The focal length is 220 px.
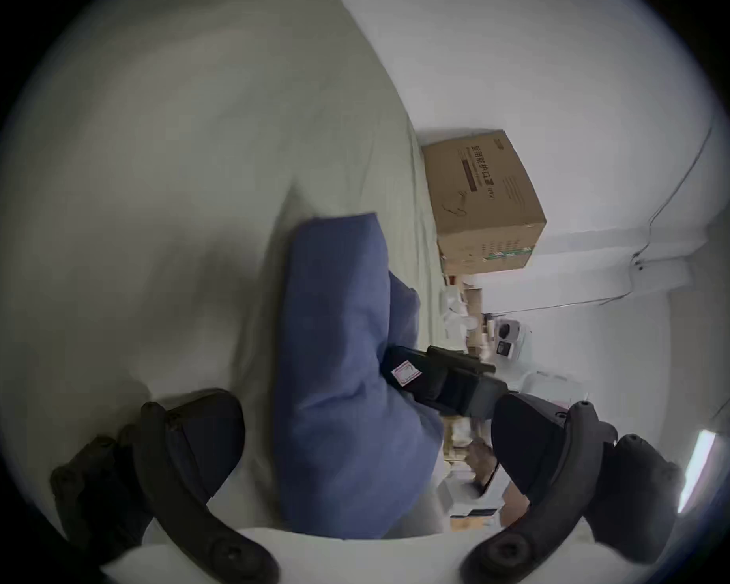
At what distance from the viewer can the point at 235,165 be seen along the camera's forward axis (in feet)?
0.272

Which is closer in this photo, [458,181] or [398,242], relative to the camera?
[398,242]

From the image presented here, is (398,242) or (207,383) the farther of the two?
(398,242)

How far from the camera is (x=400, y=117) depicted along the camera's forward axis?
1.916 ft

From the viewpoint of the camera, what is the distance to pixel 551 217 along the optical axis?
1.474 m

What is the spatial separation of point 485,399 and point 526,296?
10.073ft

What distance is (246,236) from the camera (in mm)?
93

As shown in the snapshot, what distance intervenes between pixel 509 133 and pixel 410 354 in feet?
4.427

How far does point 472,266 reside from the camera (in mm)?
1165

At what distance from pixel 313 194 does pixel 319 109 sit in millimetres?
94

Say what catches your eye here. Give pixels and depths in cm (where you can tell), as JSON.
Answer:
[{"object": "cardboard box", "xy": [480, 201], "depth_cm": 83.7}, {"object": "shirt", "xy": [334, 315]}]

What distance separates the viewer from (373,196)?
0.785 ft

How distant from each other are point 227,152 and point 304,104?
0.098 m

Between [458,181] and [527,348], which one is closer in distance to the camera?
[527,348]

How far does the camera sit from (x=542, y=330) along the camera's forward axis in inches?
91.45

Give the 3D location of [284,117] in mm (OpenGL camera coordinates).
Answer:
(-53, 114, -112)

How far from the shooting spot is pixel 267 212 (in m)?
0.104

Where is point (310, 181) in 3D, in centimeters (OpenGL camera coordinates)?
(-3.6, 7.4, -13.6)
